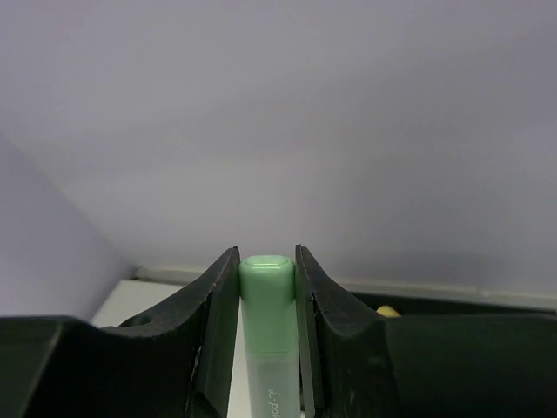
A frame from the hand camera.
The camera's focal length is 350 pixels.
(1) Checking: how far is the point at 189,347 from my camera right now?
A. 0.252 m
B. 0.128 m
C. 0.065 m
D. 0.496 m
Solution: C.
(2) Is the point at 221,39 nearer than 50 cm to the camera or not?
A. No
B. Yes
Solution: B.
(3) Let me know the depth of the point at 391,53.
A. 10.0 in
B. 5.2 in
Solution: A.
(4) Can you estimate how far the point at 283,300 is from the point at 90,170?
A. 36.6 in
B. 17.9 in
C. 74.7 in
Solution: B.
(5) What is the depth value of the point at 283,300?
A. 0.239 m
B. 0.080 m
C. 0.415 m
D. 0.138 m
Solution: D.
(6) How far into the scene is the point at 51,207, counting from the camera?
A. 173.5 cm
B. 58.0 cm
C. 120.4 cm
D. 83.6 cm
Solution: B.
